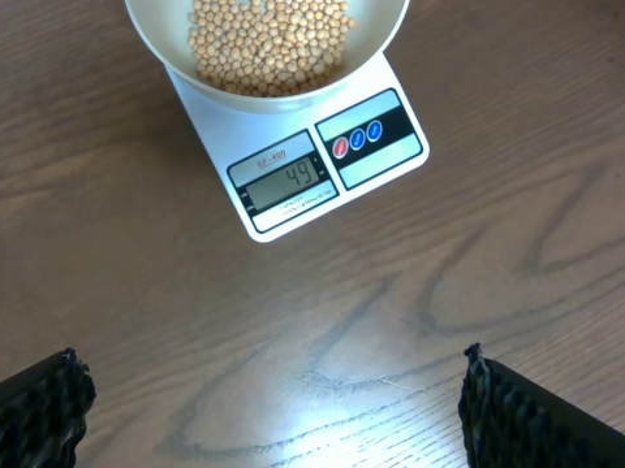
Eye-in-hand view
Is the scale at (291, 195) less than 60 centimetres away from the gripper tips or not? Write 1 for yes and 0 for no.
1
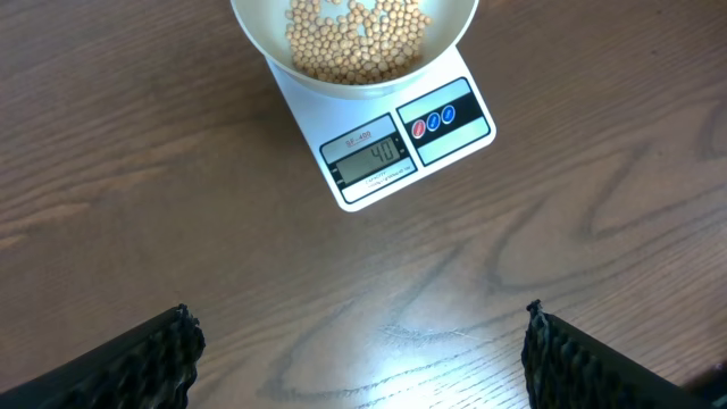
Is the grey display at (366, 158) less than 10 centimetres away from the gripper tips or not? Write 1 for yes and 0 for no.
0
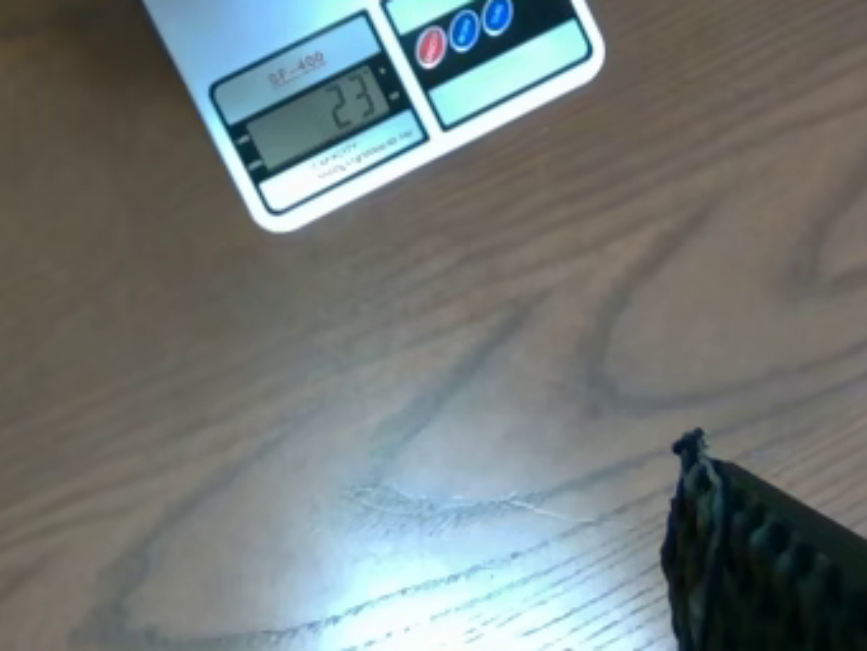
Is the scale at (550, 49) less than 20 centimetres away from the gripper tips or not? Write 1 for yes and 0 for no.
0
